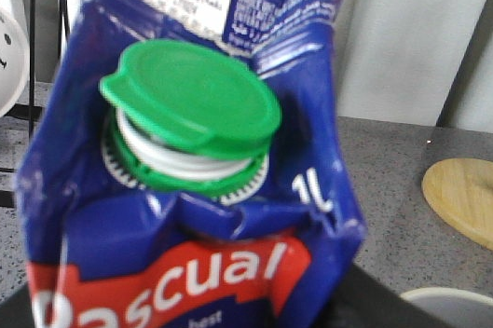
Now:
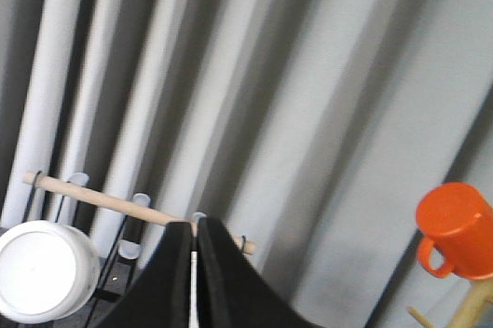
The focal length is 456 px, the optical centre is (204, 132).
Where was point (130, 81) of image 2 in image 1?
out of view
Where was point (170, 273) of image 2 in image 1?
on the gripper
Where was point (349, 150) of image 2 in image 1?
out of view
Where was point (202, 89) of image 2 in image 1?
out of view
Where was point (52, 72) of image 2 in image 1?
out of view
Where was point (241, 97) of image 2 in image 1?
out of view
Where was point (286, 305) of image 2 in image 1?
on the gripper
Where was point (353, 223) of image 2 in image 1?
out of view
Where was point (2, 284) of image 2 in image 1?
out of view
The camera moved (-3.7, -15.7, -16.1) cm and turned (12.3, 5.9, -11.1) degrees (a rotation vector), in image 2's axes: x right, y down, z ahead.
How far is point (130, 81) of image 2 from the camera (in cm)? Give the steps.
Match in image 1: out of view, so can't triangulate
Estimated depth ≈ 58.7 cm
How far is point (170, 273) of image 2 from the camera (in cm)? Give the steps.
Match in image 1: it moves with the camera, so can't triangulate
Estimated depth ≈ 8.5 cm
